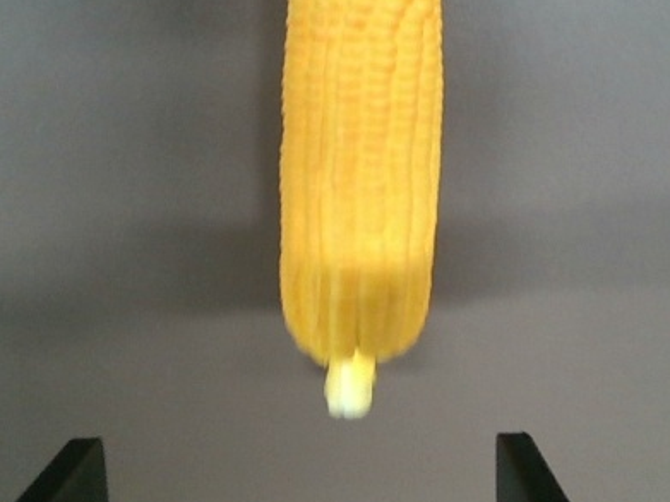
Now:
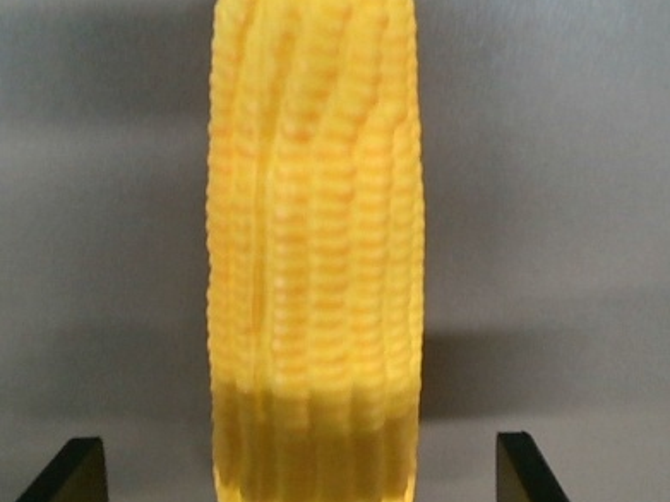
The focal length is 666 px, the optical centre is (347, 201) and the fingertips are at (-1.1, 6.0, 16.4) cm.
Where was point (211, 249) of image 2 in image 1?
[286, 112]
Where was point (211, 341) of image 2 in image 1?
[283, 183]
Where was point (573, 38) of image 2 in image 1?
out of view
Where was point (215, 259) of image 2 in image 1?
[289, 119]
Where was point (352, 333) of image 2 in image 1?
[389, 169]
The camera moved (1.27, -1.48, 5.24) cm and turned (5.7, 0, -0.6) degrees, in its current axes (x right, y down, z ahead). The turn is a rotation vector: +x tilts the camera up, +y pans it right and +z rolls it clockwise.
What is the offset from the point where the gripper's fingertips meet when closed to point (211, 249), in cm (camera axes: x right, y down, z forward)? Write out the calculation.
Match in image 1: (286, 112)
Lens distortion: small
Corrected for the turn = (286, 112) rotated by (-5.7, 0, 0.6) degrees = (287, 178)
Disparity in x = 287 − 211 = 76 px
Pixels from centre = 287 − 347 = -60 px
Depth = (focal length × move right − pixels from centre × move ahead) / disparity = (666 × 1.27 − (-60) × 5.24) / 76 = (845.82 − (-314.4)) / 76 = 1160.22 / 76 = 15.3 cm
Right of the camera = (x − centre x) × depth / focal length = (211 − 347) × 15.3 / 666 = -3.1 cm
Down from the camera = (y − centre y) × depth / focal length = (249 − 201) × 15.3 / 666 = 1.1 cm
Offset = (right, down, depth) − fingertips = (-3.1, 1.1, 15.3) − (-1.1, 6.0, 16.4) = (-2.0, -4.9, -1.1) cm
Between the fingers? no
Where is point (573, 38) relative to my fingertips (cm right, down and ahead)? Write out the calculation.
Match in image 1: out of view, so can't triangulate
Estimated depth ≈ 15.9 cm
Right of the camera = (x − centre x) × depth / focal length = (573 − 347) × 15.9 / 666 = 5.4 cm
Down from the camera = (y − centre y) × depth / focal length = (38 − 201) × 15.9 / 666 = -3.9 cm
Offset = (right, down, depth) − fingertips = (5.4, -3.9, 15.9) − (-1.1, 6.0, 16.4) = (6.5, -9.9, -0.5) cm
Between the fingers? no
